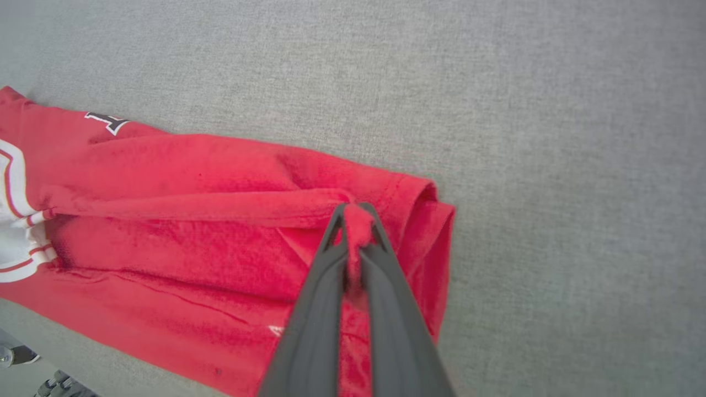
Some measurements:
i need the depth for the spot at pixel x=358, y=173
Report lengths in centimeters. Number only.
15.1
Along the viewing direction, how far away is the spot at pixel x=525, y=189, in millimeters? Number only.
138
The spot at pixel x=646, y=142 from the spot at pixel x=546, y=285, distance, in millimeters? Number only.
90
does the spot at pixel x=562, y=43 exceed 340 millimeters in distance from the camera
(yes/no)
No.
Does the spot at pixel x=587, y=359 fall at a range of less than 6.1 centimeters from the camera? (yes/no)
No.
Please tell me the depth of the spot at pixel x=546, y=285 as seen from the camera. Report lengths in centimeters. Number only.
12.9
